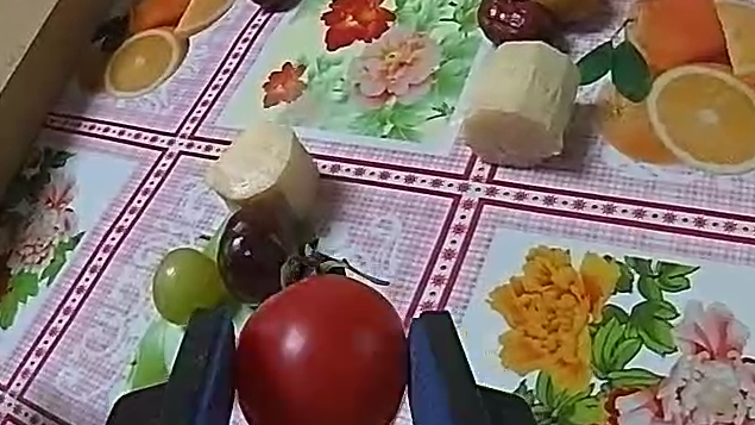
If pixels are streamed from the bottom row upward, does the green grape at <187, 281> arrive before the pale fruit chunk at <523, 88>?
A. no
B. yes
B

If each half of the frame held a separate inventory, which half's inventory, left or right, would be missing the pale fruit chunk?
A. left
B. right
A

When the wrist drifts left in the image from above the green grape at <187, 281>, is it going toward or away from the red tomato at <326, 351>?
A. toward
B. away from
B

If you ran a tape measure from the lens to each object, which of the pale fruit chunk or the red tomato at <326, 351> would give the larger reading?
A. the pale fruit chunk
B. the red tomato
A

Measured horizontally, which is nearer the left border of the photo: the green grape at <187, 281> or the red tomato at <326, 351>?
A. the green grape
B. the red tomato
A

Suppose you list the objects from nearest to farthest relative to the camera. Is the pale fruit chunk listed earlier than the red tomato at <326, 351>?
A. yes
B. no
B

